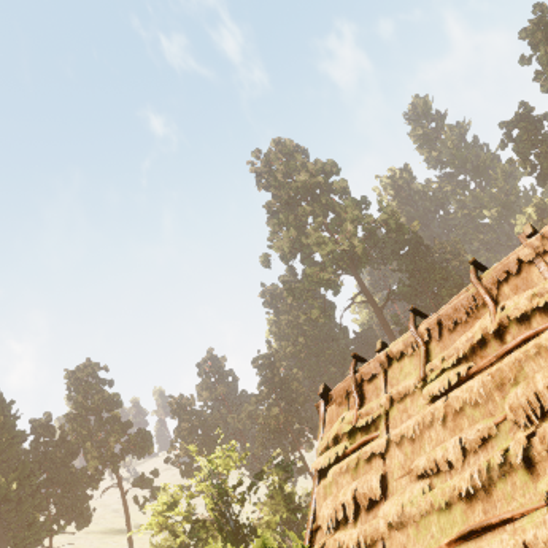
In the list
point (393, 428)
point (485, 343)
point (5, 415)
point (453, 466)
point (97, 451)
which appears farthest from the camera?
point (97, 451)

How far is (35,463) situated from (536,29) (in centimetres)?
7825

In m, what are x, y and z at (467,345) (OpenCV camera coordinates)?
(3.49, 1.26, 9.09)

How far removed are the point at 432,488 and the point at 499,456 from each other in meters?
1.45

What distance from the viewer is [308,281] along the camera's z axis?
66.5 metres

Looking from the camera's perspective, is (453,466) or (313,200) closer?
(453,466)

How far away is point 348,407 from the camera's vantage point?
458 inches

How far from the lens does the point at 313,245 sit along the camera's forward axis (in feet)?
213

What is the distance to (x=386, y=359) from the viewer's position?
11165 mm

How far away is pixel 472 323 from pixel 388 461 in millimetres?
3002

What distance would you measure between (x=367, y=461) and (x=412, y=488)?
1520mm

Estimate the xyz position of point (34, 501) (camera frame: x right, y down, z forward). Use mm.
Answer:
(-24790, 23430, 54405)

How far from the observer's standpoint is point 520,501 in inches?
257

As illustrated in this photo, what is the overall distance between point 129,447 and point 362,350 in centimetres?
3350

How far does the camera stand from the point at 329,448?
11.3m

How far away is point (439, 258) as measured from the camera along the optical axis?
71.0 metres

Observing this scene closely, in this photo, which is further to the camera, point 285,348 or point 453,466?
point 285,348

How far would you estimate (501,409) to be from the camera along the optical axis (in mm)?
7697

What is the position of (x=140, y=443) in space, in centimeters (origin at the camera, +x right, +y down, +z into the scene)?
(-1671, 2129, 6560)

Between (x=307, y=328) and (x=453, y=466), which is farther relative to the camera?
(x=307, y=328)

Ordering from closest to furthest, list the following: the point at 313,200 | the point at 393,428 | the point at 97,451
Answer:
the point at 393,428 → the point at 97,451 → the point at 313,200

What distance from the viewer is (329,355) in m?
70.2

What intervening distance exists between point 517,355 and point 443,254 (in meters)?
63.7
